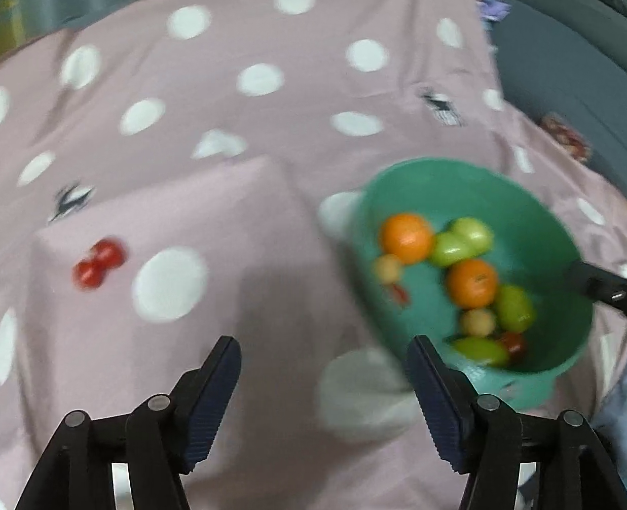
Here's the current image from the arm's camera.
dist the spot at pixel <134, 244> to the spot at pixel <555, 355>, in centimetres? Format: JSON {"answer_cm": 36.5}
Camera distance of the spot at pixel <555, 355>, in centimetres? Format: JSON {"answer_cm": 16.4}
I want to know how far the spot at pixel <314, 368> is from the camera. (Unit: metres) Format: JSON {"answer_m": 0.198}
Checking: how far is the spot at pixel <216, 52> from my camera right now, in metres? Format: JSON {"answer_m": 0.426}
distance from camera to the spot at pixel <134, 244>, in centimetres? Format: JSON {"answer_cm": 26.3}
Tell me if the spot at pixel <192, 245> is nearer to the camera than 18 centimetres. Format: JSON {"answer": false}
